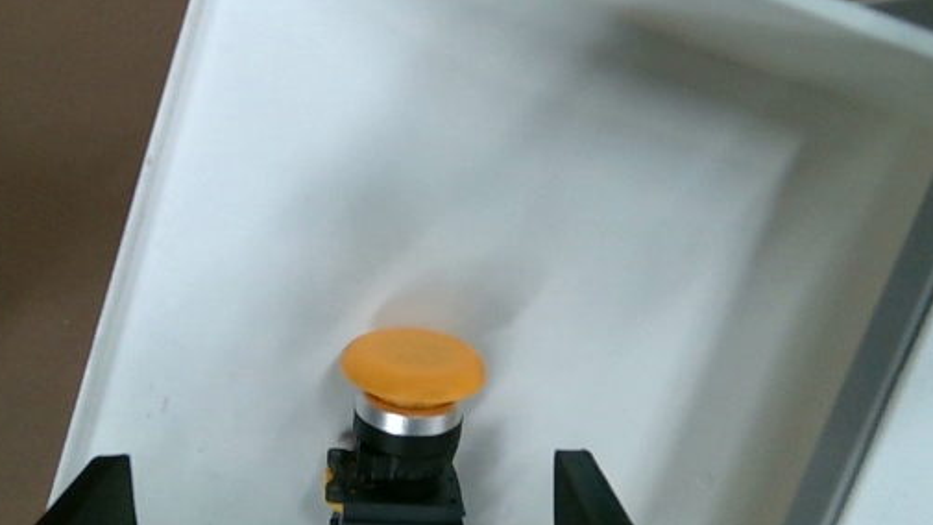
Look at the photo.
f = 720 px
the button L/R of the gripper: right
fingertip approach distance the button: 1.7 cm
Vertical direction from the tool axis to the button in wrist view: up
